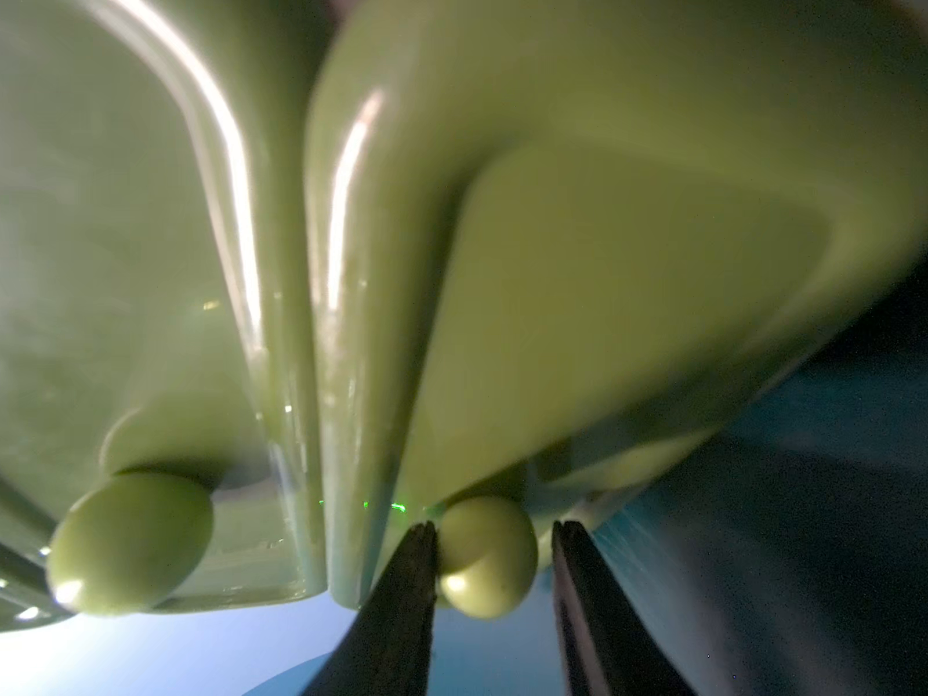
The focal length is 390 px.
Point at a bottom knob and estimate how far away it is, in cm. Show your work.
Pixel: (486, 563)
Opposite edges: (440, 557), (538, 558)
Size in the image = √((538 − 440)² + (558 − 557)²) = 98 px
True size ≈ 2.0 cm
Depth = focal length × true size / size in the image = 390 × 2.0 / 98 = 8.0 cm
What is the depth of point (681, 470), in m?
0.08
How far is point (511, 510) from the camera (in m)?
0.08
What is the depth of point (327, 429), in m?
0.07
